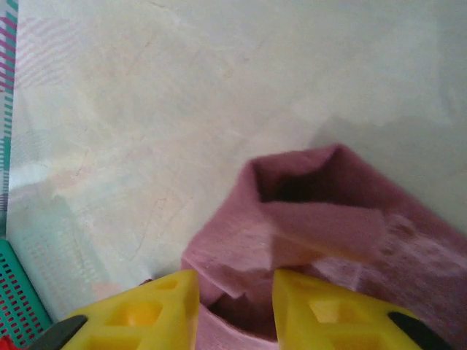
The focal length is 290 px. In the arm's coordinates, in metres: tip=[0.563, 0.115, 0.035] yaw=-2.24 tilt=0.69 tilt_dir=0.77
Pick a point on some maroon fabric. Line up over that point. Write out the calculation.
Maroon fabric: pixel (315, 213)
Where the gripper would land: (243, 276)
Error right in the picture ≈ 0.021 m
Error up in the picture ≈ 0.031 m
Picture right, in the arm's axes = (cos(yaw), sin(yaw)) = (cos(-2.24), sin(-2.24)) = (-0.620, -0.784)
Picture up, in the arm's axes = (-sin(yaw), cos(yaw)) = (0.784, -0.620)
Move = error right * picture right + error up * picture up = 0.021 * (-0.620, -0.784) + 0.031 * (0.784, -0.620) = (0.011, -0.036) m
New position = tip + move = (0.563, 0.115) + (0.011, -0.036) = (0.574, 0.079) m
Distance to move = sqrt(0.011^2 + (-0.036)^2) = 0.038 m
Lined up to begin with (within 0.02 m)? 0.038 >= 0.02, so no
